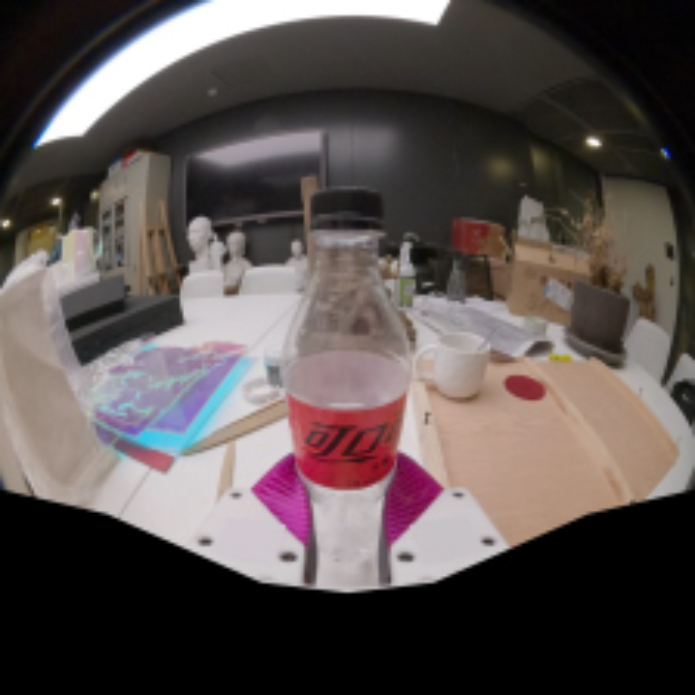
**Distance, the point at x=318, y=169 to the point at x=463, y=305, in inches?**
Approximately 77.9 in.

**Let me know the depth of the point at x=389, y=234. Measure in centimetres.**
Roughly 234.9 cm.

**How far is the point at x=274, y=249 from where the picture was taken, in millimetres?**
2427 mm, roughly.

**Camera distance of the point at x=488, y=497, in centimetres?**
Estimated at 22.7 cm.

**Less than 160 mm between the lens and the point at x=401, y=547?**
Yes.

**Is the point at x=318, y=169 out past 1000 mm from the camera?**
Yes.

